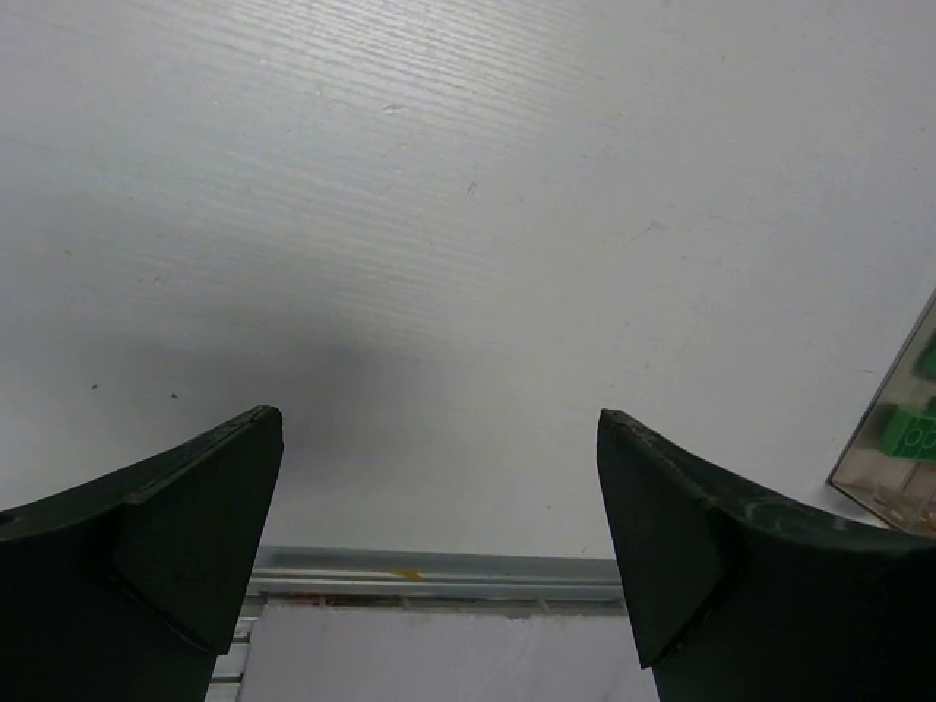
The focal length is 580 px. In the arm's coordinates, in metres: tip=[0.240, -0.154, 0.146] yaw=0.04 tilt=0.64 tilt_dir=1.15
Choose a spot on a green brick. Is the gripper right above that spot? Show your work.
Green brick: pixel (908, 438)
Going straight down, the gripper lands at: (359, 305)
Offset right in the picture ≈ 0.352 m
Offset up in the picture ≈ -0.109 m
Picture right, in the arm's axes = (cos(yaw), sin(yaw)) = (cos(0.04), sin(0.04)) = (0.999, 0.040)
Picture up, in the arm's axes = (-sin(yaw), cos(yaw)) = (-0.040, 0.999)
Move = offset right * picture right + offset up * picture up = 0.352 * (0.999, 0.040) + (-0.109) * (-0.040, 0.999) = (0.356, -0.095) m
Target = tip + move = (0.240, -0.154) + (0.356, -0.095) = (0.596, -0.249) m
Length of the move = sqrt(0.356^2 + (-0.095)^2) = 0.368 m
Lined up (within 0.02 m)? 0.368 >= 0.02, so no
